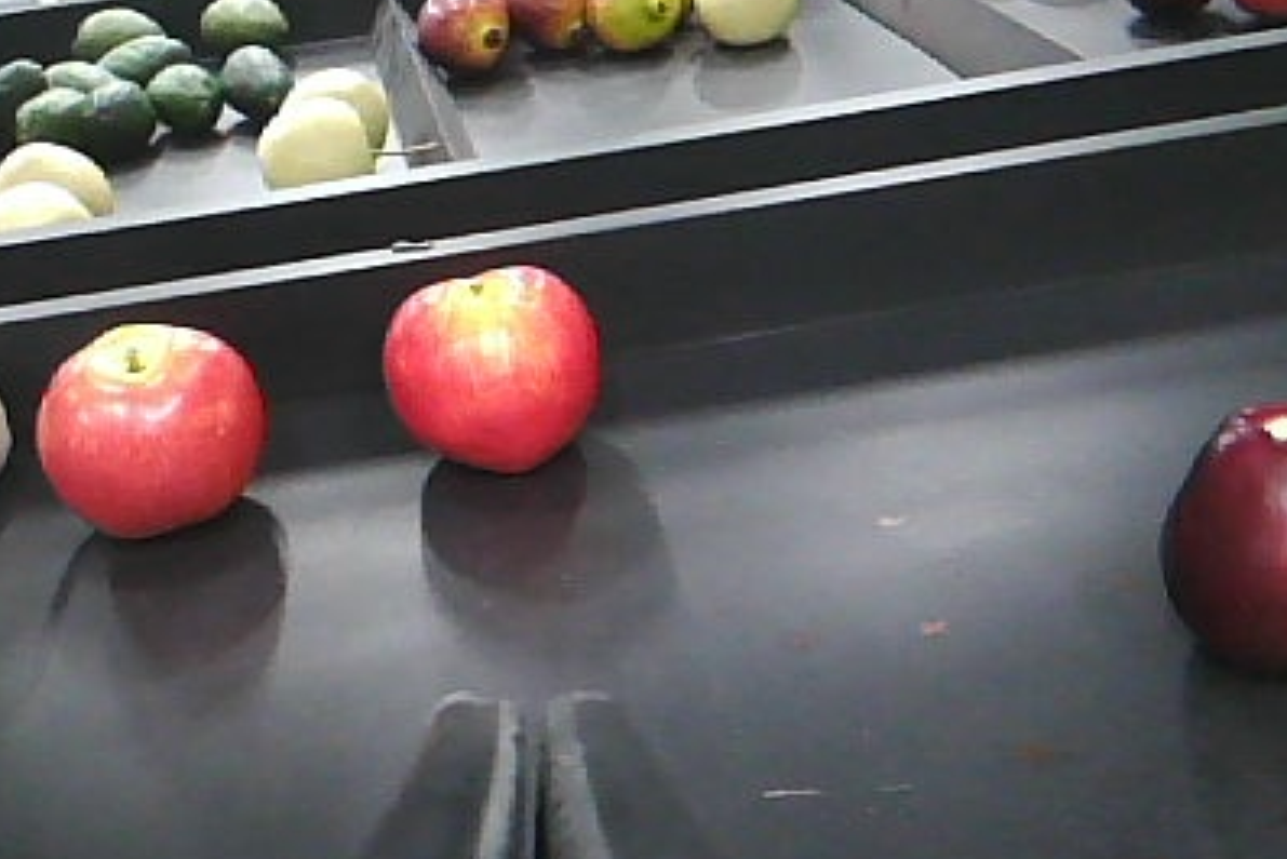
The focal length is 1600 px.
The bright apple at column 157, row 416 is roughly 100 millimetres across.
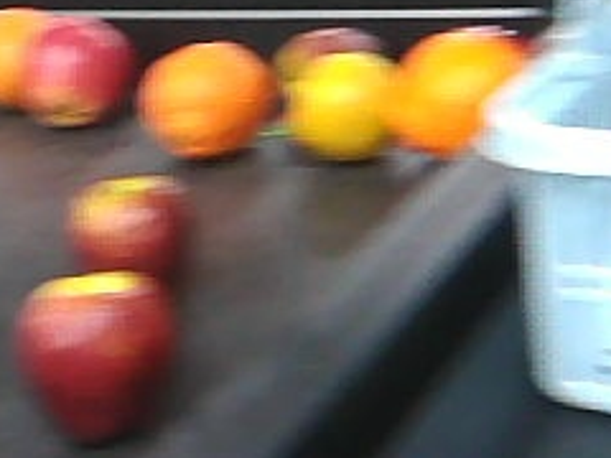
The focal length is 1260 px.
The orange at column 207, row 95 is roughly 111 millimetres across.
